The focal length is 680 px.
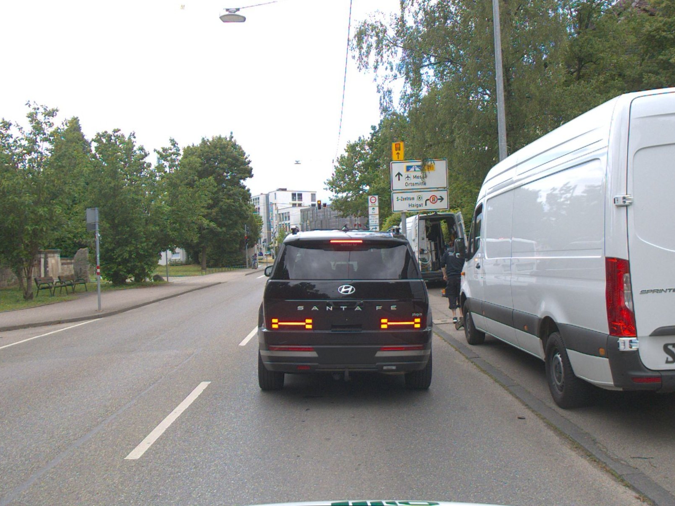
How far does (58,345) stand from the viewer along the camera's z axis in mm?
12782

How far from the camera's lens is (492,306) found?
915 centimetres

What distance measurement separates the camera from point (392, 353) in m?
6.67

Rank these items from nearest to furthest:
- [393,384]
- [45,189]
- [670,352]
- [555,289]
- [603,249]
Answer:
[670,352] < [603,249] < [555,289] < [393,384] < [45,189]

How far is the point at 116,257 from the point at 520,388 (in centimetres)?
2843

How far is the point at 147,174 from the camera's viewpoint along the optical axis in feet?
120

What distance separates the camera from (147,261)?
34.2 m

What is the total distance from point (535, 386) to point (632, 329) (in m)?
2.54

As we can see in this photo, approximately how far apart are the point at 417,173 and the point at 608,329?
18941 mm

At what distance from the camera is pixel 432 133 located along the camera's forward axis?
23.2 metres

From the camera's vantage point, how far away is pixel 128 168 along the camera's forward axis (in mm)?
33695

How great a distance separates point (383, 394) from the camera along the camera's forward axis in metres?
6.95

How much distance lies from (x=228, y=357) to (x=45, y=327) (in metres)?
9.33

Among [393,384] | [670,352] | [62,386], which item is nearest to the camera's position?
[670,352]

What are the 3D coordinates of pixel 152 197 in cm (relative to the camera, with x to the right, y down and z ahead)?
(-914, -259, 3378)

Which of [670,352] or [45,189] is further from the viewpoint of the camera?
[45,189]

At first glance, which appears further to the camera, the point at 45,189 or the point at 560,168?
the point at 45,189

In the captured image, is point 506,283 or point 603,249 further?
point 506,283

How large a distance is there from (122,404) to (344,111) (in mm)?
18460

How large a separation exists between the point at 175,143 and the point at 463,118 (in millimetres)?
19180

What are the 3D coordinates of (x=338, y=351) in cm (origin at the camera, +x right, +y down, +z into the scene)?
(1, 92, 666)

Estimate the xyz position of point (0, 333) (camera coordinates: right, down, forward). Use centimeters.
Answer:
(-790, 180, 1613)

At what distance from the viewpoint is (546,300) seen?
6.79 meters
